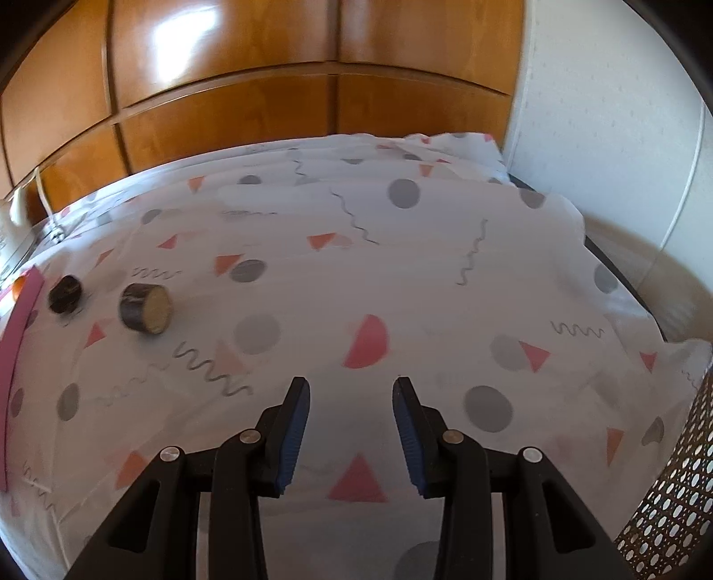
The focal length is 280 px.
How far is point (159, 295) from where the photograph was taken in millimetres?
155

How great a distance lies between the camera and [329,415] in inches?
5.22

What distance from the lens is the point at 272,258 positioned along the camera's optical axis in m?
0.218

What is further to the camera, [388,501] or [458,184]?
[458,184]

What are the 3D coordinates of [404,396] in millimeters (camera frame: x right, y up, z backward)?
(22, -34, -105)

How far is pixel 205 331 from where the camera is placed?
0.167m

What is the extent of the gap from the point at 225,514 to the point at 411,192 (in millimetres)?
268

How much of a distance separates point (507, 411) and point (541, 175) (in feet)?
1.710

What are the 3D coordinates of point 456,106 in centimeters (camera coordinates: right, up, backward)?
(20.5, 39.5, -39.2)

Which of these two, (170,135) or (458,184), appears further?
(170,135)

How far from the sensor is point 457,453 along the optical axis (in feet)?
0.222

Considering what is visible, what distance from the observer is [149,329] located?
0.486ft

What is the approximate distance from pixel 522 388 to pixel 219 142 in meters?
0.521

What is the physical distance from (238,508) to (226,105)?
50.0cm

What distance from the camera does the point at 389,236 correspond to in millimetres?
240

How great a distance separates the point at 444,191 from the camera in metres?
0.237

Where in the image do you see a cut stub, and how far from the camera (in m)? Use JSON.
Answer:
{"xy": [146, 309], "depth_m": 0.143}

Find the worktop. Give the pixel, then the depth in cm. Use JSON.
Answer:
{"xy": [446, 277], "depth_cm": 20.6}

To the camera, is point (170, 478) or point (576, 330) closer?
point (170, 478)
